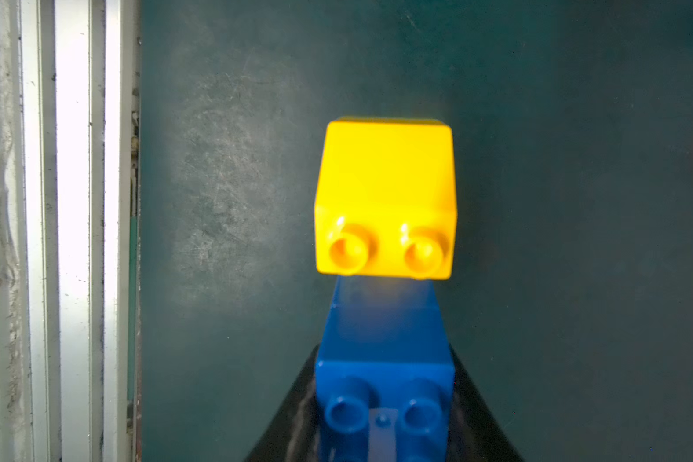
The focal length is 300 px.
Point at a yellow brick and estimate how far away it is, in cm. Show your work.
Pixel: (383, 199)
Endpoints: (384, 276), (388, 119)
Span in pixels = sqrt((388 - 384)**2 + (276 - 119)**2) = 157 px
Actual span ~ 4.4 cm
Distance from the camera = focal length * actual span / span in pixels = 300 * 4.4 / 157 = 8.4 cm
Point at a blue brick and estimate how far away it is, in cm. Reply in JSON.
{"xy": [383, 346], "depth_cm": 7.4}
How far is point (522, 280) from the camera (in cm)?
24.9
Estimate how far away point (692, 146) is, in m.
0.248
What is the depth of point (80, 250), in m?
0.211
